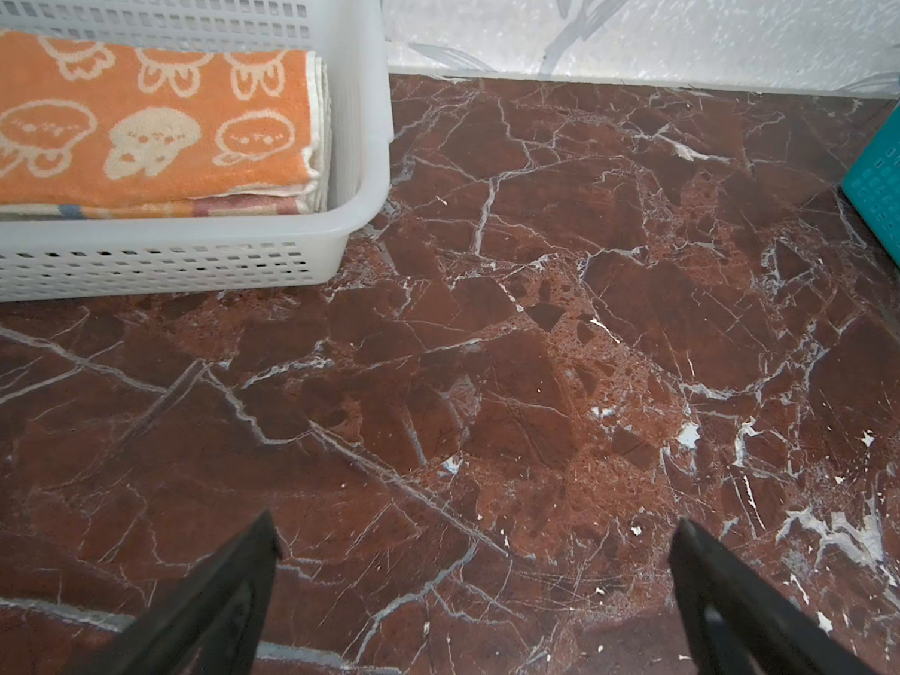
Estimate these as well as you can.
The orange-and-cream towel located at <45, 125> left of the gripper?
Yep.
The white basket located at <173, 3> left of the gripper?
Yep.
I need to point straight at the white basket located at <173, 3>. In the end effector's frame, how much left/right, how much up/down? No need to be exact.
Shift 23 cm left and 15 cm up.
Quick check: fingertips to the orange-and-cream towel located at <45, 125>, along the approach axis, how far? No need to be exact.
21 cm or so.
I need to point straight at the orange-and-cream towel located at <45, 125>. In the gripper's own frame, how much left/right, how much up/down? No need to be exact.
It's 26 cm left and 7 cm up.
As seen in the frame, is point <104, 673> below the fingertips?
Yep.
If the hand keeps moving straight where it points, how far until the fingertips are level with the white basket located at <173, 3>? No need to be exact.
32 cm more.
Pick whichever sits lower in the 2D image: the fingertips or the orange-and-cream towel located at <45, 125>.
In the 2D image, the fingertips appear lower than the orange-and-cream towel located at <45, 125>.
